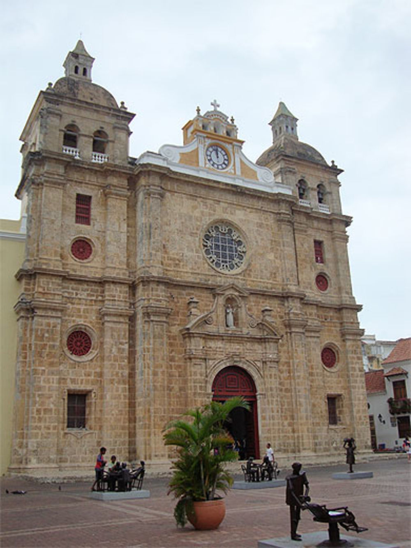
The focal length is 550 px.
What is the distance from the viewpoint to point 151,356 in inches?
916

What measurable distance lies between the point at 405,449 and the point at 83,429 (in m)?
18.7

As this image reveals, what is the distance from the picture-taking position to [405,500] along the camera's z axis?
12.7 m

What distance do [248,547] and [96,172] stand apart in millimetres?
20377

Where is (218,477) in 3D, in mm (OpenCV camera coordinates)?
(240, 3763, 10164)

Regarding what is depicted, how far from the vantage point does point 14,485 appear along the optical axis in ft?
61.2

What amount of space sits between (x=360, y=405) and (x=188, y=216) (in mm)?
13734

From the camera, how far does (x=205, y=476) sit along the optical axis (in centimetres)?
1004

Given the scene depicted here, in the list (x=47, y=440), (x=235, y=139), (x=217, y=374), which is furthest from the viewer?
(x=235, y=139)

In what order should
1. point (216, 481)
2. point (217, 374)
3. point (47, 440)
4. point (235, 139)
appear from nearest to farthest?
point (216, 481), point (47, 440), point (217, 374), point (235, 139)

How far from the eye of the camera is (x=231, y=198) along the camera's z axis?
28562 millimetres

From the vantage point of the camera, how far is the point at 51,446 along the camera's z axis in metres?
21.0

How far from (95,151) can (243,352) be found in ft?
41.0

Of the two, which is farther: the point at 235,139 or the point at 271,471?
the point at 235,139

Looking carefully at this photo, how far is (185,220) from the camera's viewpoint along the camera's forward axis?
2678cm

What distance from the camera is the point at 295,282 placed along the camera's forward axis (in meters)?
28.8

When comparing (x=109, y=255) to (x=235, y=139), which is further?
(x=235, y=139)

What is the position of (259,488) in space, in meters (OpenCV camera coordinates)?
(1.68, 6.68, 17.08)

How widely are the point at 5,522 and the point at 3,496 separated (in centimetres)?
559

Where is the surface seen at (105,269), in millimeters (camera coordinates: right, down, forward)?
(-4404, -200, 24234)

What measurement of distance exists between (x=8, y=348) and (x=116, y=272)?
5.49 metres

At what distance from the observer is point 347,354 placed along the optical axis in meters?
30.2

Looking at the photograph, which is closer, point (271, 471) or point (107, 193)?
point (271, 471)
